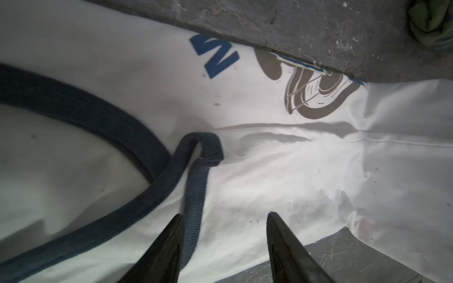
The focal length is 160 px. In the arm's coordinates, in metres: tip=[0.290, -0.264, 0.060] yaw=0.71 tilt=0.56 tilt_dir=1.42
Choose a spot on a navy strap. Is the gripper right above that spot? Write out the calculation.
Navy strap: at (196, 196)
Going straight down, the gripper lands at: (207, 199)
Error right in the picture ≈ -0.009 m
Error up in the picture ≈ 0.005 m
Picture right, in the arm's axes = (cos(yaw), sin(yaw)) = (cos(0.71), sin(0.71)) = (0.758, 0.652)
Picture up, in the arm's axes = (-sin(yaw), cos(yaw)) = (-0.652, 0.758)
Move = error right * picture right + error up * picture up = -0.009 * (0.758, 0.652) + 0.005 * (-0.652, 0.758) = (-0.010, -0.002) m
Goal = tip + move = (0.290, -0.264) + (-0.010, -0.002) = (0.280, -0.266) m
Length of the move = sqrt((-0.010)^2 + (-0.002)^2) = 0.010 m
Lined up (within 0.02 m)? 0.010 < 0.02, so yes
